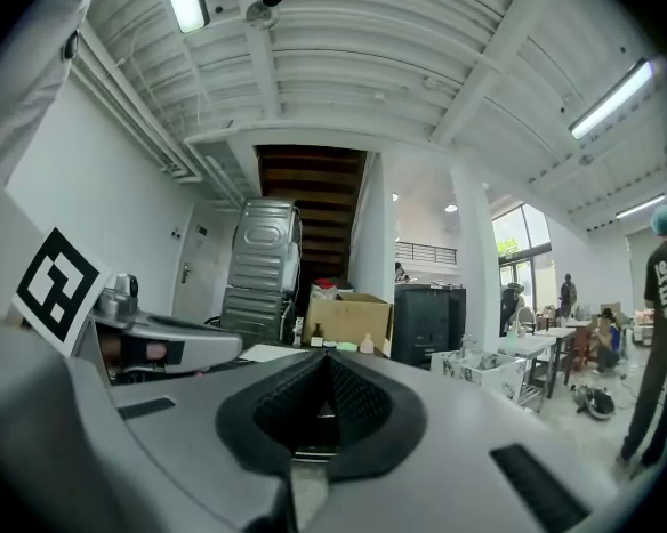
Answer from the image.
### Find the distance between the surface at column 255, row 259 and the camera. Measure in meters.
Close to 1.35 m.

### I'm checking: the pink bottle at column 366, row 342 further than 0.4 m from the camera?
yes

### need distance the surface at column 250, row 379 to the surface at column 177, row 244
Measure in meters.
About 3.11 m apart.

